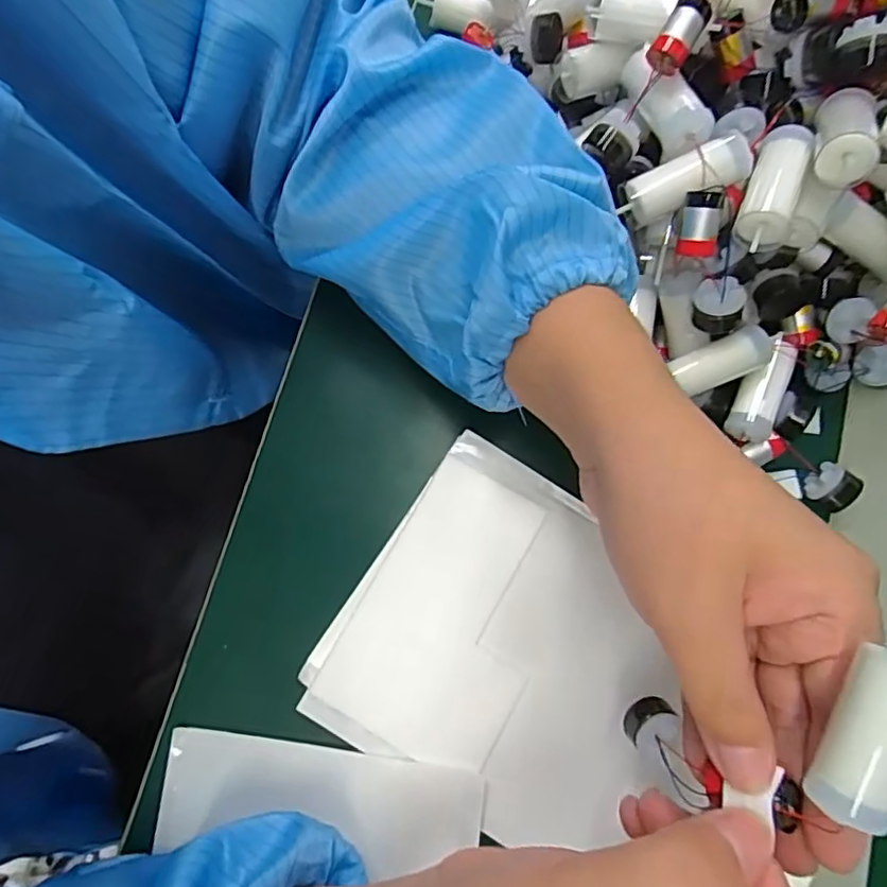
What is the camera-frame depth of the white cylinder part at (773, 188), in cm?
24.5
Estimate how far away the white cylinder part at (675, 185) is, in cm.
25.6
